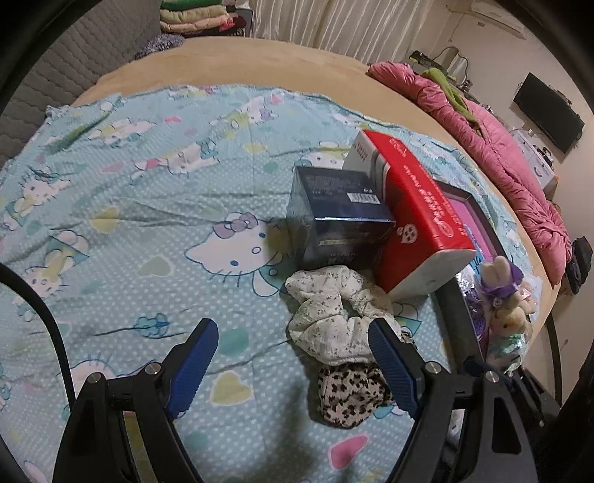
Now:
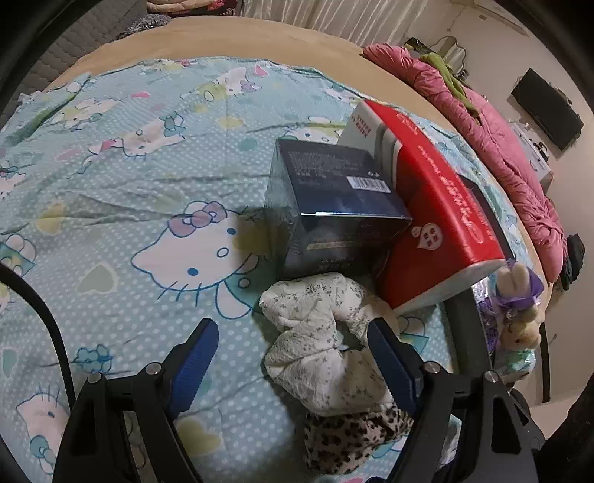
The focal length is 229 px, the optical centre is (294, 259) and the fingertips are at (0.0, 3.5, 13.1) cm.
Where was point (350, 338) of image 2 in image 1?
[353, 313]
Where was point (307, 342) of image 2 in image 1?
[320, 308]
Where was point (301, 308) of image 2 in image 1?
[316, 283]
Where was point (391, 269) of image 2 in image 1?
[384, 262]
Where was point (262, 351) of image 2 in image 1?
[287, 319]
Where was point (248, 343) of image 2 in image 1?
[276, 313]
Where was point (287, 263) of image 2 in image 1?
[305, 256]
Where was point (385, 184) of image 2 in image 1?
[376, 198]
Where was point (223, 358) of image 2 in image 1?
[258, 323]
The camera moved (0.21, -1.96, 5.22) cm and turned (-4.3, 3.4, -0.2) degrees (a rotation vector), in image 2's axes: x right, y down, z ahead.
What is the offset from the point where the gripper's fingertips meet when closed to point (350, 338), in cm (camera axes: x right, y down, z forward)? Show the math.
Match in image 1: (353, 313)
Lens distortion: small
Without the rotation = (353, 313) rotated by (4.3, -3.4, 0.2) degrees = (338, 295)
Disparity in y = 295 - 338 = -43 px
Pixels from centre = 295 - 259 = 36 px
Depth = (focal length * move down - pixels from centre * move ahead) / disparity = (229 * (-1.96) - 36 * 5.22) / (-43) = (-448.84 - 187.92) / (-43) = -636.76 / (-43) = 14.8 cm
Right of the camera: about 3.8 cm
Down from the camera: about 5.4 cm
From the fingertips = (right, down, depth) - fingertips = (3.8, 5.4, 14.8) - (0.0, 3.5, 13.1) = (3.8, 1.9, 1.7) cm
Would the fingertips close on that exact spot? no
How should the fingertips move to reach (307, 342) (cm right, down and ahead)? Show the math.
Match in image 1: (320, 308)
Lens distortion: small
Without the rotation = (320, 308) rotated by (4.3, -3.4, 0.2) degrees = (306, 290)
Disparity in y = 290 - 342 = -52 px
Pixels from centre = 290 - 259 = 31 px
Depth = (focal length * move down - pixels from centre * move ahead) / disparity = (229 * (-1.96) - 31 * 5.22) / (-52) = (-448.84 - 161.82) / (-52) = -610.66 / (-52) = 11.7 cm
Right of the camera: about 0.7 cm
Down from the camera: about 4.5 cm
From the fingertips = (right, down, depth) - fingertips = (0.7, 4.5, 11.7) - (0.0, 3.5, 13.1) = (0.7, 1.0, -1.4) cm
Would the fingertips close on that exact spot? yes
